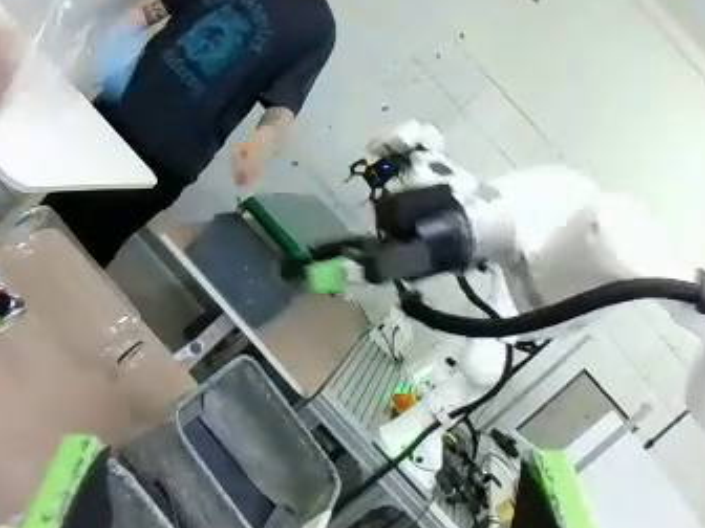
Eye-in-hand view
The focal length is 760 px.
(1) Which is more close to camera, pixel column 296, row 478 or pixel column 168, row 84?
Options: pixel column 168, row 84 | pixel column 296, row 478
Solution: pixel column 296, row 478
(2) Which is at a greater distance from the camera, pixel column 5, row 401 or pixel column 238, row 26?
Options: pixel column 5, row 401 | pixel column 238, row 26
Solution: pixel column 238, row 26
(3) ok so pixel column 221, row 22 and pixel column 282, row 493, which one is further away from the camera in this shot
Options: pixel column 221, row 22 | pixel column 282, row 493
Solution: pixel column 221, row 22
